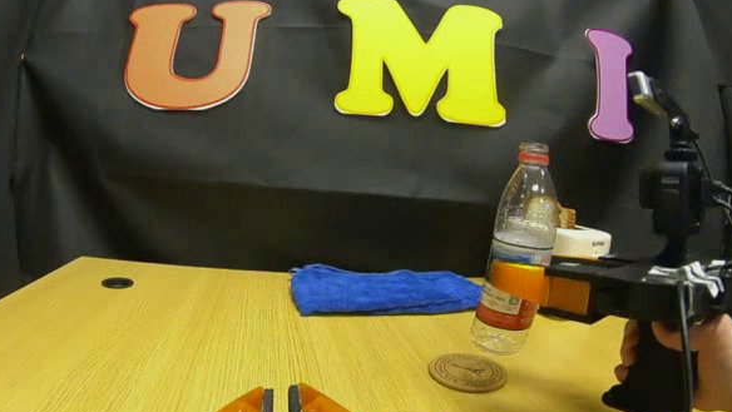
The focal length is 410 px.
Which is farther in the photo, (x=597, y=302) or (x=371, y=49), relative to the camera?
(x=371, y=49)

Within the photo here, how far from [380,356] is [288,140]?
471 mm

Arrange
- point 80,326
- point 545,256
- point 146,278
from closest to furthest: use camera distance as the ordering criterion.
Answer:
point 545,256 → point 80,326 → point 146,278

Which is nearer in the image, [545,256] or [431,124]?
[545,256]

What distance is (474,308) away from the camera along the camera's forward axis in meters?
0.626

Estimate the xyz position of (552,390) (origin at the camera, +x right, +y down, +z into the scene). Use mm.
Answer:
(214, 217, 360)

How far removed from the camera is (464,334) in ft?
1.684

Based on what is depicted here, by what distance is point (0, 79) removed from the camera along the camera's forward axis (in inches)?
20.47

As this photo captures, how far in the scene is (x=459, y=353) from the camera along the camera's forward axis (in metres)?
0.444

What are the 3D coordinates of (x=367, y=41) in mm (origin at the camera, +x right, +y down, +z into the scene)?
(17, -372, 745)

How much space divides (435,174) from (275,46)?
16.60 inches

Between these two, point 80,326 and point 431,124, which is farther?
point 431,124

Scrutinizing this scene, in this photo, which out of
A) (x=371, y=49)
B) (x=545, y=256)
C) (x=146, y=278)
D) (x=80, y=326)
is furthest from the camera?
(x=371, y=49)

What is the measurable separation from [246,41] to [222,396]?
71.9cm

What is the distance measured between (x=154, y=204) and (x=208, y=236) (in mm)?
128

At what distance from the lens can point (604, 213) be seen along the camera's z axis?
0.807 m

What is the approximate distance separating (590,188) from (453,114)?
0.367 meters

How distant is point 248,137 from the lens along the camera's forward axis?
711 millimetres

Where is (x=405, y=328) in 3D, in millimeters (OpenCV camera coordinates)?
(59, 187, 520)

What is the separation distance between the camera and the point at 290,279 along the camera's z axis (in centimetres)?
68.9

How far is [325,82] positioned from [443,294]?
487 mm

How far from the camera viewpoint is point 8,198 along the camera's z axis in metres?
0.573

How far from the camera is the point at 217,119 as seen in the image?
0.704 m
